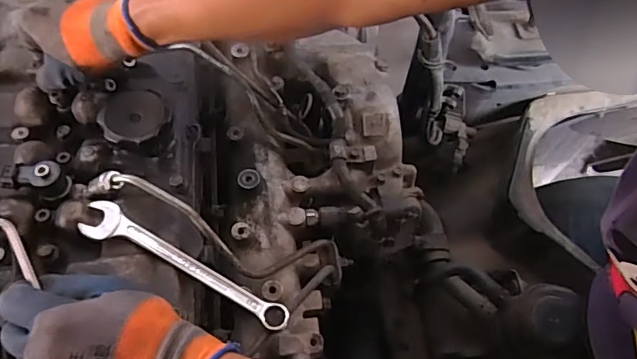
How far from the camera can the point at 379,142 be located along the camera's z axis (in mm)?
574

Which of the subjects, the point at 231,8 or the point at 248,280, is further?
the point at 248,280

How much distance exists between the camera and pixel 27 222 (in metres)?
0.445

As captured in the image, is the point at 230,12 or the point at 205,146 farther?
the point at 205,146

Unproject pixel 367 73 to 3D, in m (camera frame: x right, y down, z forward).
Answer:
(0.058, -0.126, 0.595)

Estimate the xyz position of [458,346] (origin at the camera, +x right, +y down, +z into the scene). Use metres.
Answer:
(0.196, 0.234, 0.703)

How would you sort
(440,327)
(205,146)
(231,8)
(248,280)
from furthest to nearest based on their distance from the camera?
(440,327)
(205,146)
(248,280)
(231,8)

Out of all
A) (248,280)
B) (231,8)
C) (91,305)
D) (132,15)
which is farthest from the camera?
(248,280)

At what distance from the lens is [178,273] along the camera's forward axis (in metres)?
0.443

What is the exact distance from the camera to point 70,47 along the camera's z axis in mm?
453

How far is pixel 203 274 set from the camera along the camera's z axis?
443mm

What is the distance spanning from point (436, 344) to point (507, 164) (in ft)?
0.920

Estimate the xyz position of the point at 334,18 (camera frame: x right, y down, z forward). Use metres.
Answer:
(0.012, -0.116, 0.363)

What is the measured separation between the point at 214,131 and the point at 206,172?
0.050 meters

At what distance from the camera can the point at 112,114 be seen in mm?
475

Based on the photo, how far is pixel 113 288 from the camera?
0.356m

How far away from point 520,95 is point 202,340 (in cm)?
56.2

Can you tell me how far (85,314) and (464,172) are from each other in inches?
23.61

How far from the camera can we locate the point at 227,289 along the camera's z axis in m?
0.442

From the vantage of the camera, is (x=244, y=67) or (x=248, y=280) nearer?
(x=248, y=280)

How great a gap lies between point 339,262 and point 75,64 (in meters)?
0.319

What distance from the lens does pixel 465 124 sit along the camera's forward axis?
748 mm

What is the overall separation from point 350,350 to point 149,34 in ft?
1.589
